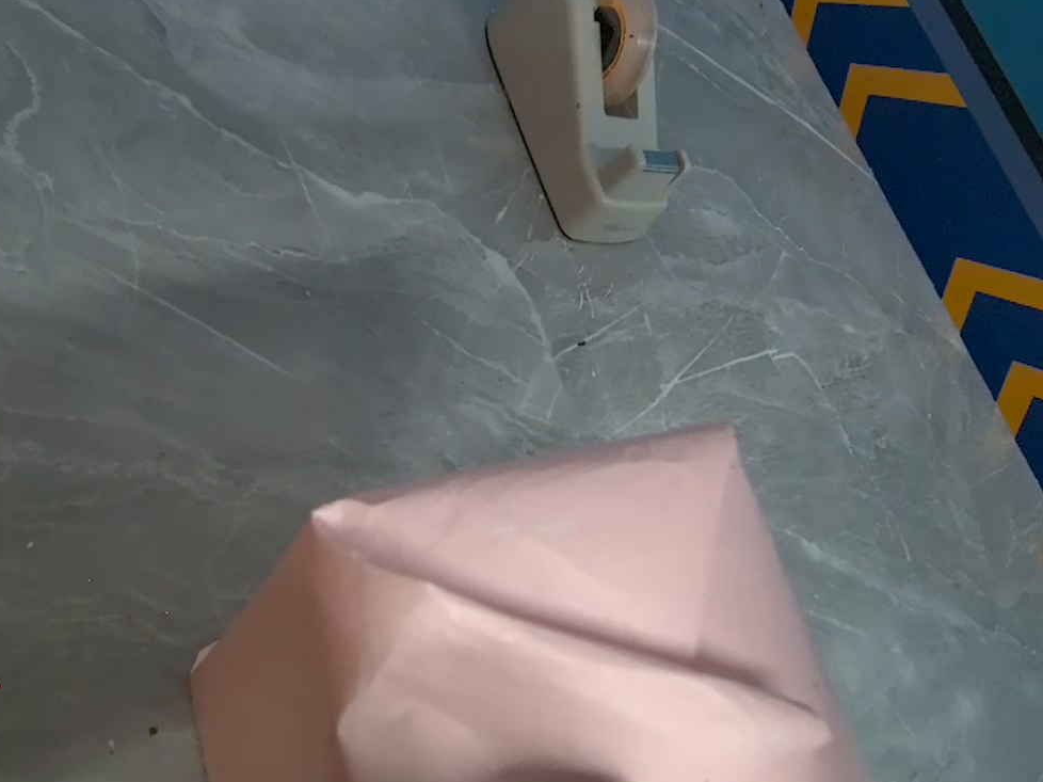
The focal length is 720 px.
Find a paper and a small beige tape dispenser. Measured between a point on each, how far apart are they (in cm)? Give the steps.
Paper: at (516, 645), depth ~ 9.2 cm
Small beige tape dispenser: at (574, 24), depth ~ 30.8 cm
Offset across the image ~ 19.6 cm
Depth offset = 30.8 - 9.2 = 21.6 cm
Distance = sqrt(offset across the image**2 + depth offset**2) = sqrt(19.6**2 + 21.6**2) = 29.2 cm
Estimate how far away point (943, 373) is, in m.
0.47
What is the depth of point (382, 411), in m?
0.25
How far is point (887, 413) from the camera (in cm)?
42.0
